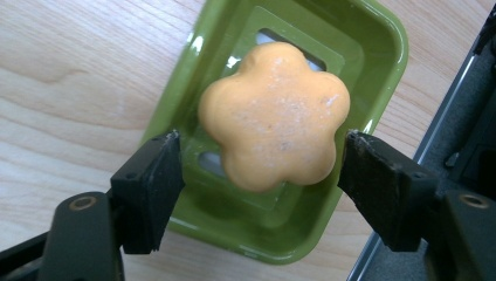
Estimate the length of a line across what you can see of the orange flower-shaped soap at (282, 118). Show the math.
Actual size: about 5.8 cm
Edges: (225, 168), (333, 75)
Size in the image = sqrt((333 - 225)^2 + (168 - 75)^2) = 143 px
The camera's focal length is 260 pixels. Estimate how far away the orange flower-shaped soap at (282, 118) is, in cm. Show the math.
Distance = focal length * actual size / size in the image = 260 * 5.8 / 143 = 10.5 cm
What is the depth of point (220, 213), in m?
0.12
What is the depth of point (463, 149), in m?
0.96
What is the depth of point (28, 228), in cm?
13.1
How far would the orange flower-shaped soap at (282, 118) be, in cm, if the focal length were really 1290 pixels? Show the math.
Distance = focal length * actual size / size in the image = 1290 * 5.8 / 143 = 52.3 cm
